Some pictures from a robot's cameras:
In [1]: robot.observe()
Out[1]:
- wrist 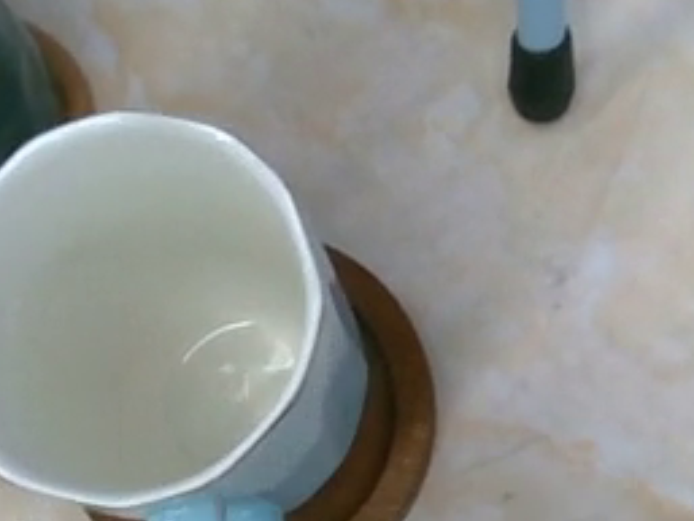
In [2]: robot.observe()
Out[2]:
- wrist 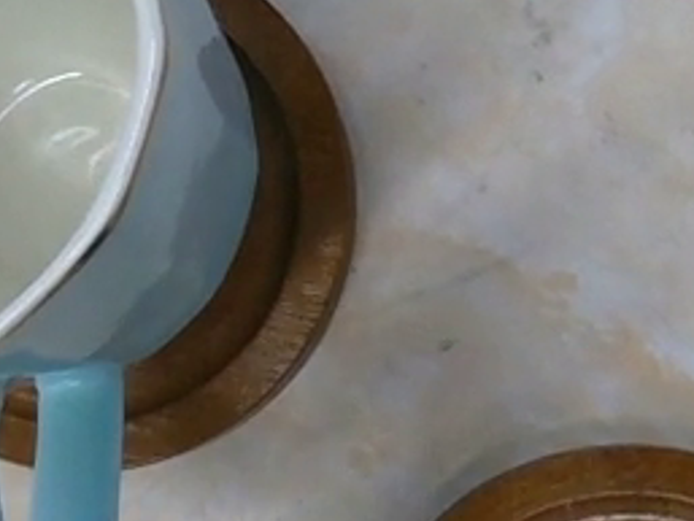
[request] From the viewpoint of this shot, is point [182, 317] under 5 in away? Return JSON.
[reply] {"estimate": false}
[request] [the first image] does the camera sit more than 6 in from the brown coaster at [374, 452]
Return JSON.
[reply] {"estimate": true}
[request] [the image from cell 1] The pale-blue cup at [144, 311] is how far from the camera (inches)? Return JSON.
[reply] {"estimate_in": 12.0}
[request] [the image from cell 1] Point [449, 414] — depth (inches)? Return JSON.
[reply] {"estimate_in": 13.2}
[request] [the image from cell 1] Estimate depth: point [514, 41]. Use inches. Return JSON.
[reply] {"estimate_in": 13.4}
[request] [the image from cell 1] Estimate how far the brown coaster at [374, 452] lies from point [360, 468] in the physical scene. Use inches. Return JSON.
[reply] {"estimate_in": 0.2}
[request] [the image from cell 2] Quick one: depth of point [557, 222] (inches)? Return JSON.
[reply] {"estimate_in": 9.4}
